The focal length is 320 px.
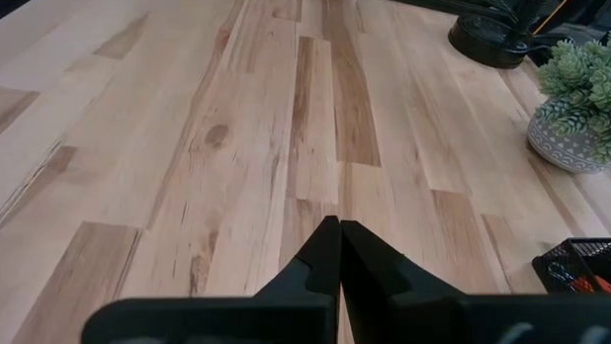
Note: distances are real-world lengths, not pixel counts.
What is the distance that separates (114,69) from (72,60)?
4.0 centimetres

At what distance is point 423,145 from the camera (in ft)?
1.08

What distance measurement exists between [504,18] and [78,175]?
2.302 ft

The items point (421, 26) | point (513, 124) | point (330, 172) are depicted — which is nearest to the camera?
point (330, 172)

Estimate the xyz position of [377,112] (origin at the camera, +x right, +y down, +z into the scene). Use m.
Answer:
(0.079, -0.066, 0.355)

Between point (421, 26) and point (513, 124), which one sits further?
point (421, 26)

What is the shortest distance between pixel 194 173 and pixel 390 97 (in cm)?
24.2

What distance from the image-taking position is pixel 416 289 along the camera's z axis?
0.06m

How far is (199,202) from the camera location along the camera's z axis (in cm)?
23.9

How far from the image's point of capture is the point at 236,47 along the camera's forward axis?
390mm

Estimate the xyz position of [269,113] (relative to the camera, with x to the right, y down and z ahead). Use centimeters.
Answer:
(-3.5, -5.8, 32.0)

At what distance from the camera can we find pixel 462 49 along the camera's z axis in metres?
0.50

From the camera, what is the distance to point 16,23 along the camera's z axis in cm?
34.1

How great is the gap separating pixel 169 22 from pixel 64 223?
0.29 metres

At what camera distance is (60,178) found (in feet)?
0.76

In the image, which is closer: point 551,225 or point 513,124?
point 551,225

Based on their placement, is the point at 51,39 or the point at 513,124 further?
the point at 513,124

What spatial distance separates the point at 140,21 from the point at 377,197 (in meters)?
0.35

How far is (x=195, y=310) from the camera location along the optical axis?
35 millimetres

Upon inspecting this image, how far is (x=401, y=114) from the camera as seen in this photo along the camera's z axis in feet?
1.19

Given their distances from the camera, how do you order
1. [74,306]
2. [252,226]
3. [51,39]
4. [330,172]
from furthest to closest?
[51,39] > [330,172] > [252,226] > [74,306]

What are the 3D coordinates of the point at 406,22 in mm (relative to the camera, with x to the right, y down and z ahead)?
(173, -256, 545)

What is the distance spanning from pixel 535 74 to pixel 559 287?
15.72 inches
